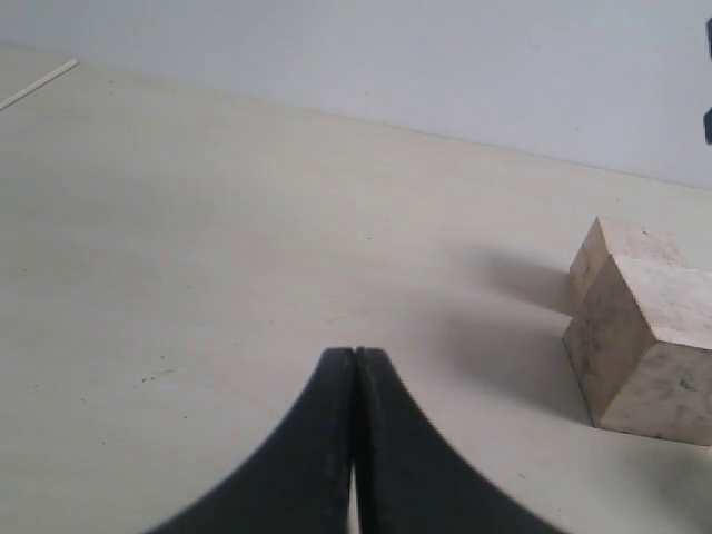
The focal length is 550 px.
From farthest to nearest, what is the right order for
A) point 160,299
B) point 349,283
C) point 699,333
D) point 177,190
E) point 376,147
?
1. point 376,147
2. point 177,190
3. point 349,283
4. point 160,299
5. point 699,333

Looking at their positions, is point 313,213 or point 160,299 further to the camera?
point 313,213

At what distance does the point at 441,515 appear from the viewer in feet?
0.202

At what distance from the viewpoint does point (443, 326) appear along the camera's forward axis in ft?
1.282

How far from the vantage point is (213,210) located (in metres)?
0.464

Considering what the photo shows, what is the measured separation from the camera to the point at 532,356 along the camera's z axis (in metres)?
0.378

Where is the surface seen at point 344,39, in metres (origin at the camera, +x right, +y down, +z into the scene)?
(-0.011, -0.232, 0.630)

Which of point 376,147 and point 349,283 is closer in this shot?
point 349,283

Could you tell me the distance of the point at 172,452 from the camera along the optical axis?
28.4 cm

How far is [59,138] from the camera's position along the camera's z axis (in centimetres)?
52.3

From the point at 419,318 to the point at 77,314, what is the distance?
228 mm

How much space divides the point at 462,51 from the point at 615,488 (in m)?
0.473

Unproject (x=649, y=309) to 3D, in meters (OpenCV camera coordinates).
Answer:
(0.165, 0.038, 0.309)

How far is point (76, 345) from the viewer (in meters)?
0.331

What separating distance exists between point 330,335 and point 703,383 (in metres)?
0.218

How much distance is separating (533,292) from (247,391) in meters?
0.241

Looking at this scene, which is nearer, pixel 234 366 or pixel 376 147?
pixel 234 366

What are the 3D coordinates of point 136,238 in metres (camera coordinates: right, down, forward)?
(-0.166, -0.003, 0.419)

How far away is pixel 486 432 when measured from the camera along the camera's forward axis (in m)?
0.319

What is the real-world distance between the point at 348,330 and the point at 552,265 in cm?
20.5

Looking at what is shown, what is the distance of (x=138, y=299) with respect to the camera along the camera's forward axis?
36.9 cm

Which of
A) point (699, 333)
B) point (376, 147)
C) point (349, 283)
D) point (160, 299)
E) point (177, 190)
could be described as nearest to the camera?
point (699, 333)

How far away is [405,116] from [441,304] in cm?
32.8
